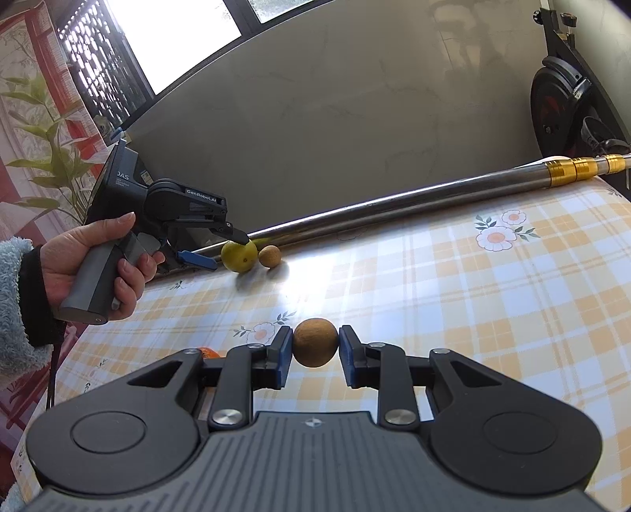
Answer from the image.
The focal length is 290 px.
Looking at the round brown fruit at column 314, row 342 and the spot at pixel column 474, row 184, what sits nearer the lens is the round brown fruit at column 314, row 342.
Between the spot at pixel column 474, row 184 and the round brown fruit at column 314, row 342, the distance is 10.5 inches.
The distance from the camera to the spot at pixel column 237, row 171 comes out to 57.3 inches.
From the camera, the spot at pixel column 466, row 108 is more distant than the spot at pixel column 526, row 166 by 29.4 inches.
In camera coordinates, the spot at pixel column 378, row 365 has a depth of 3.7 inches.
Taking the spot at pixel column 257, row 235 as the reference, the spot at pixel column 196, row 186 is farther away by 45.7 inches.
